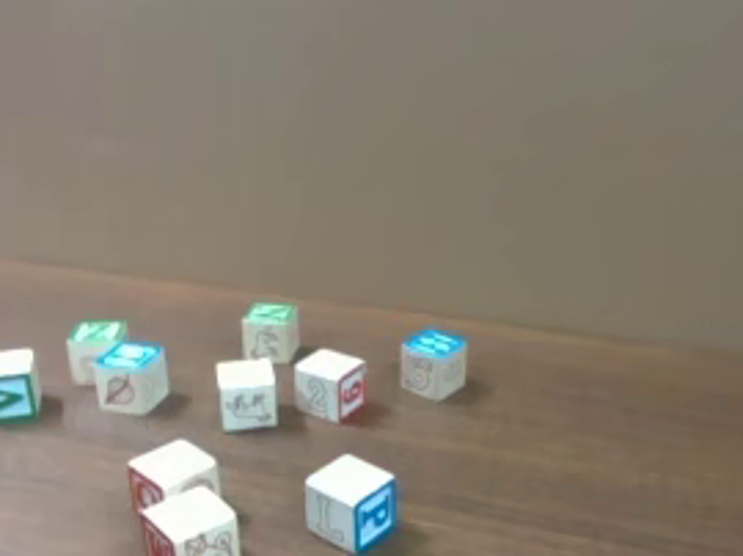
If the pale cube seen at <191, 521> and the blue-faced cube seen at <350, 488> swapped places, which one would move leftward in the picture, the blue-faced cube seen at <350, 488> or the pale cube seen at <191, 521>?
the blue-faced cube
Would it be wrong to deny that the blue-faced cube seen at <350, 488> is to the right of the pale cube seen at <191, 521>, from the camera's perspective?
yes
